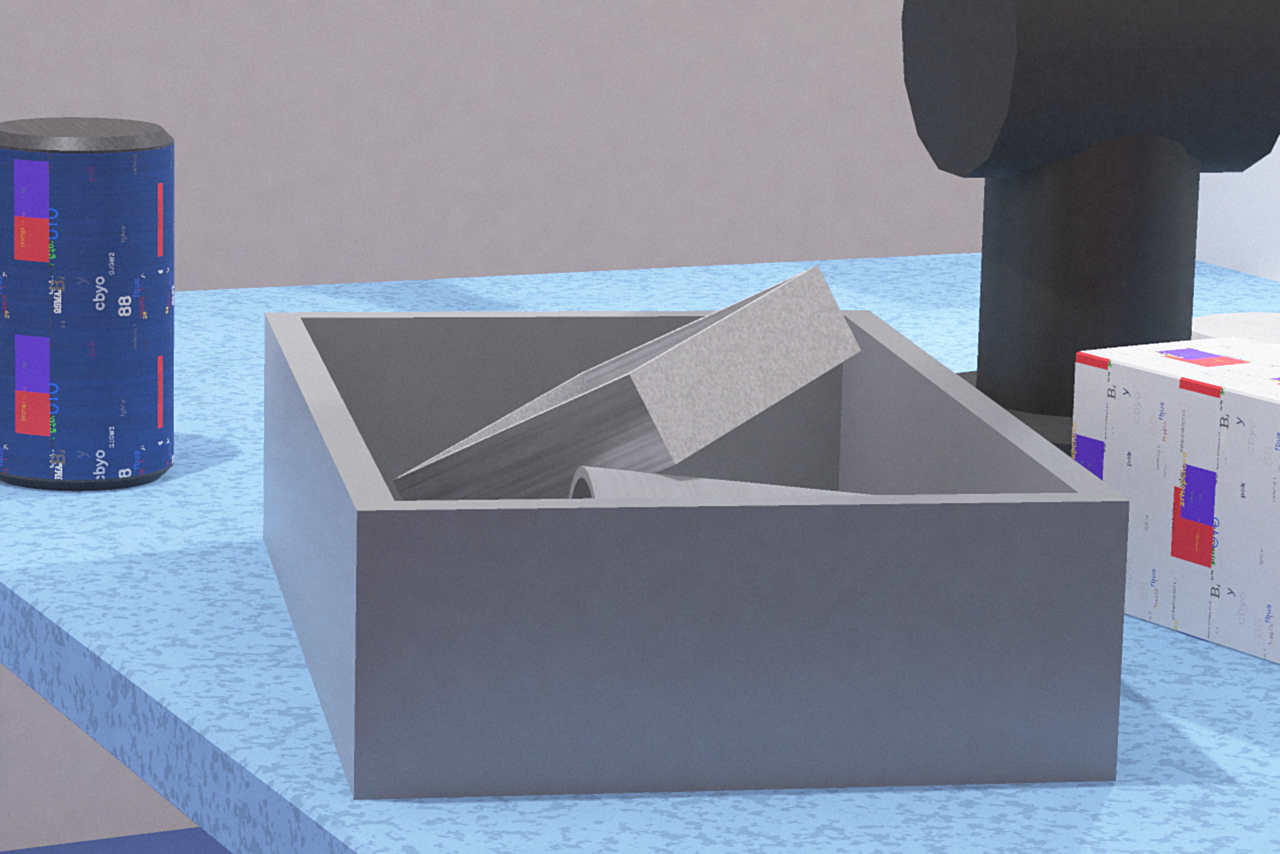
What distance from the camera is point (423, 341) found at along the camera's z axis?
1278 mm

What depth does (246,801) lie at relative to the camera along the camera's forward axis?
1.04m

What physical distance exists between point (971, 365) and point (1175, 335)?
0.959 ft

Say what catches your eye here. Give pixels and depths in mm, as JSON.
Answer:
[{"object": "can", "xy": [86, 303], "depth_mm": 1342}]

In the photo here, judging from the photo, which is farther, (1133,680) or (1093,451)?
(1093,451)

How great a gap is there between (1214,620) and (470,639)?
0.924ft

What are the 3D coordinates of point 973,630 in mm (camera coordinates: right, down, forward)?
(86, 53, 1021)

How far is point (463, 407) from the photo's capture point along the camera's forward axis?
128.4 cm

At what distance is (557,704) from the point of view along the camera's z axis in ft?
3.30

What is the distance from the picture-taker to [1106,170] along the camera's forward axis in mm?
1331

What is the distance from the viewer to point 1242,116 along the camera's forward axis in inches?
52.62

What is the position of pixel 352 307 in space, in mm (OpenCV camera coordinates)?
(-127, -53, 1750)

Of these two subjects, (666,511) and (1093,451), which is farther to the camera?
(1093,451)

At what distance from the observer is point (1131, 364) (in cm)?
120.5

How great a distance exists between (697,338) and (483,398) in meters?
0.21

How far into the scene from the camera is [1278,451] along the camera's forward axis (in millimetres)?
1152

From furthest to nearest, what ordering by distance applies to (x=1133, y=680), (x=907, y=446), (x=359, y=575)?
1. (x=907, y=446)
2. (x=1133, y=680)
3. (x=359, y=575)

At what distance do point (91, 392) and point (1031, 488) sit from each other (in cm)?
40.1
